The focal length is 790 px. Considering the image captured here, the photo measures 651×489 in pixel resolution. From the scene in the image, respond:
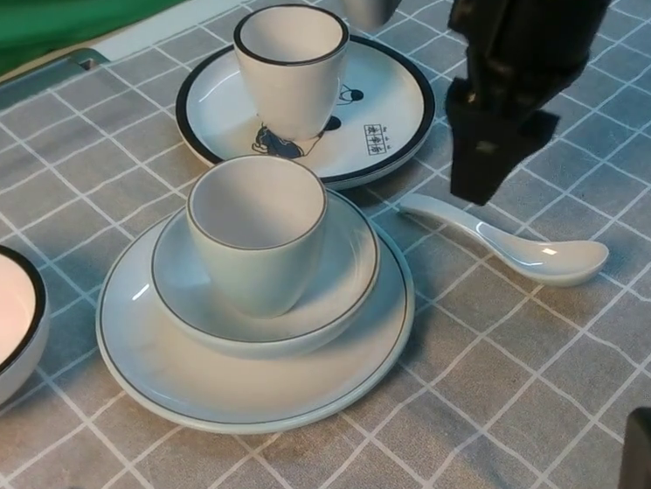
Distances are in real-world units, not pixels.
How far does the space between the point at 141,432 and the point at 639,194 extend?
366mm

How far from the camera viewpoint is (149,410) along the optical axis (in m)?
0.410

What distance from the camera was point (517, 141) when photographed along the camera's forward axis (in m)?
0.396

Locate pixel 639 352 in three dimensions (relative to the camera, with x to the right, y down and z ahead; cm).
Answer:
(18.3, 6.3, 44.9)

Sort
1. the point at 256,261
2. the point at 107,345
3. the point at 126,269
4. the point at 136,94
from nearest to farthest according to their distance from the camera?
the point at 256,261, the point at 107,345, the point at 126,269, the point at 136,94

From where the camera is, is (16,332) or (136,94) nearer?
(16,332)

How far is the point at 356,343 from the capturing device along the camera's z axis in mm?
445

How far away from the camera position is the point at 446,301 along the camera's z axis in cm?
47.9

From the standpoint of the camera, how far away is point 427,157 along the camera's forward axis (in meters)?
0.577

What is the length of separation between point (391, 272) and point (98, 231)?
0.643 ft

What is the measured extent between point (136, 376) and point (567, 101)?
39.9cm

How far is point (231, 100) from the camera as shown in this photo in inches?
23.93

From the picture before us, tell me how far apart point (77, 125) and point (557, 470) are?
0.418 metres

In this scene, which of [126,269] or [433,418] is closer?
[433,418]

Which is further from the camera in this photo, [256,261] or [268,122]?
[268,122]

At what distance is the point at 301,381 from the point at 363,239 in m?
0.088

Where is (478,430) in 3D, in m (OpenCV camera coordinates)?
(0.082, 0.100, 0.416)

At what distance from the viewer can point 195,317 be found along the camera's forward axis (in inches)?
16.84

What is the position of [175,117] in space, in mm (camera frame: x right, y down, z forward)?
(-113, -96, 610)

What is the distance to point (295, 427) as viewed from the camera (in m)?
0.403

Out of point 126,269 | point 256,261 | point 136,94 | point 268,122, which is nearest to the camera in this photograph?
point 256,261

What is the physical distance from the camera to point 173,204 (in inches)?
21.40

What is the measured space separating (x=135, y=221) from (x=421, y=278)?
19.4 centimetres
